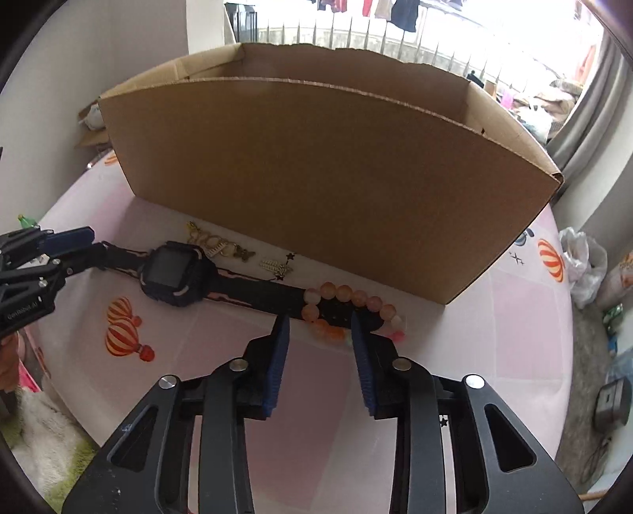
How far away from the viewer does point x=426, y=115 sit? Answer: 7.4 cm
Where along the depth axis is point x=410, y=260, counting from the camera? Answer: 14.1 cm
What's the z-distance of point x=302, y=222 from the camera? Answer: 14.9 cm
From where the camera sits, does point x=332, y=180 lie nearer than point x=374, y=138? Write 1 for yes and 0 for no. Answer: 0
